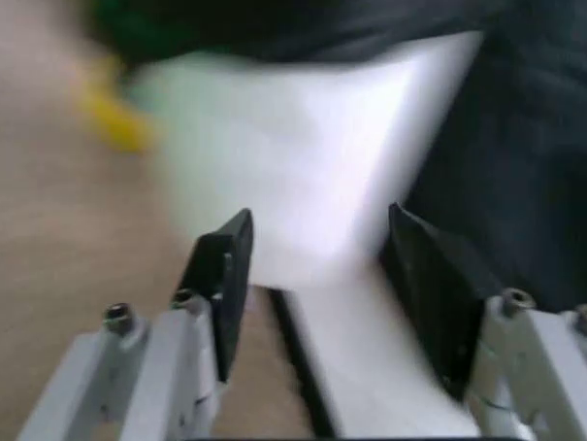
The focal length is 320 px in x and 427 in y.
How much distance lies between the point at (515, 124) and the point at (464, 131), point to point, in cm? 4.6
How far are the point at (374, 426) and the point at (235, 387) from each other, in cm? 19.6
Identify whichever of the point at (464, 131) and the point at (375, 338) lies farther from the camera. point at (375, 338)
